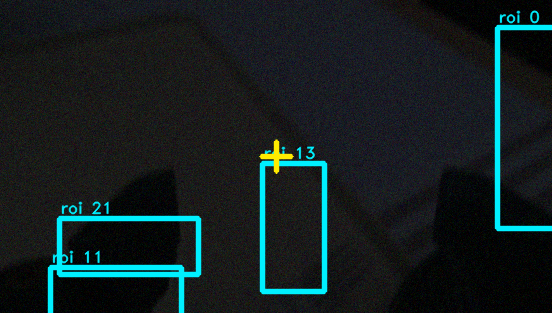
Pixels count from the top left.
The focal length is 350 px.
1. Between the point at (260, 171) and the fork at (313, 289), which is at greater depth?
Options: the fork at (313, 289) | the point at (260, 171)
the point at (260, 171)
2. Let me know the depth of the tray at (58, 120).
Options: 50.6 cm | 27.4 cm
27.4 cm
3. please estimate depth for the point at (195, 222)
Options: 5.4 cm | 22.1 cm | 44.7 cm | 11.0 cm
22.1 cm
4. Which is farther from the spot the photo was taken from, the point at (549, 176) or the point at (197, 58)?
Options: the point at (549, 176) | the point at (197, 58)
the point at (197, 58)
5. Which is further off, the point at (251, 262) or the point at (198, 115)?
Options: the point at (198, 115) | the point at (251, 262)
the point at (198, 115)
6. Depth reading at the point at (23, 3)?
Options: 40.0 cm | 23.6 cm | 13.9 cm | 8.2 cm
40.0 cm
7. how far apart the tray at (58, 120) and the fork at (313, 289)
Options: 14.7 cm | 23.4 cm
23.4 cm
